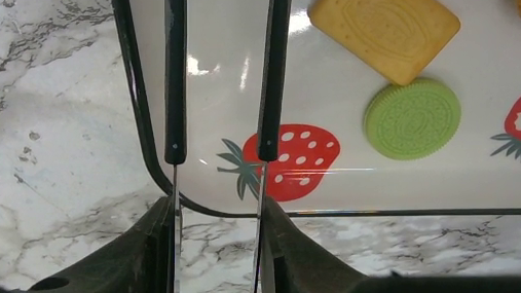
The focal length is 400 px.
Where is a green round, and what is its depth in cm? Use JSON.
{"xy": [411, 119], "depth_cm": 19.3}
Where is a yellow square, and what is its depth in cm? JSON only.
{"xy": [384, 13], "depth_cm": 16.2}
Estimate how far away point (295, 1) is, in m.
0.169
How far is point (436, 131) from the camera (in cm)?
19.6
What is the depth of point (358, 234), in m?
0.259
